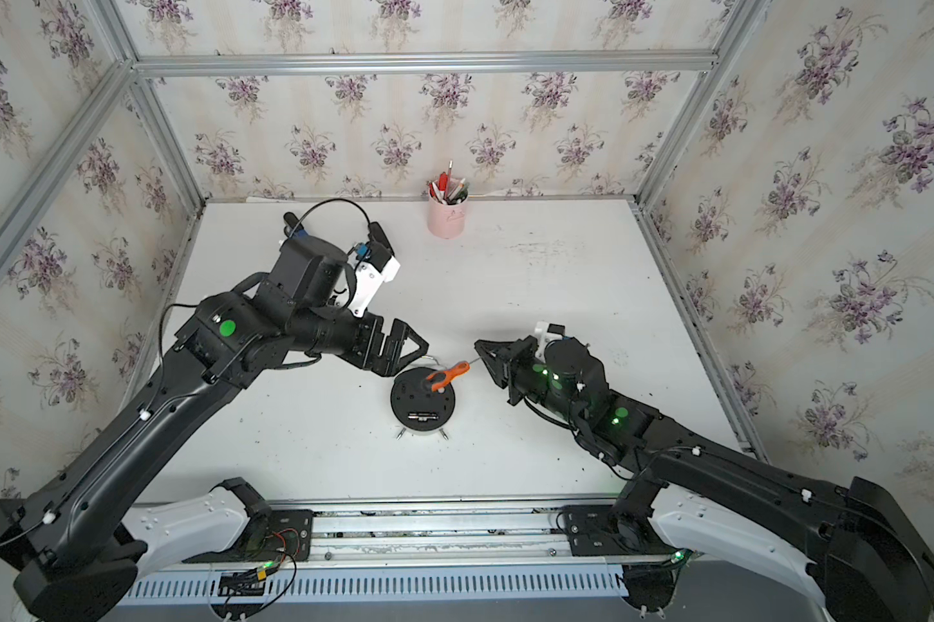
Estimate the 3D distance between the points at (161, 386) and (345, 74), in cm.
78.4
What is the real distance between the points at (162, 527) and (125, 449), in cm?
17.9
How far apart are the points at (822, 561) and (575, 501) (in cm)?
39.8
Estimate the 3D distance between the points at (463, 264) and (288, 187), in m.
0.51
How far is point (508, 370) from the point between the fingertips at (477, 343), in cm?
10.2
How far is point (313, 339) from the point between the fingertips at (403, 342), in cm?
16.1
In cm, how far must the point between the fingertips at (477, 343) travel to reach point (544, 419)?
17.2
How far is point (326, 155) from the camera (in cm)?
116.8
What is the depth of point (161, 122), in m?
1.05
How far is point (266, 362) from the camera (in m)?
0.45
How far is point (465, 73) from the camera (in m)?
1.03
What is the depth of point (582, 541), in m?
0.74
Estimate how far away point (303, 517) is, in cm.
75.7
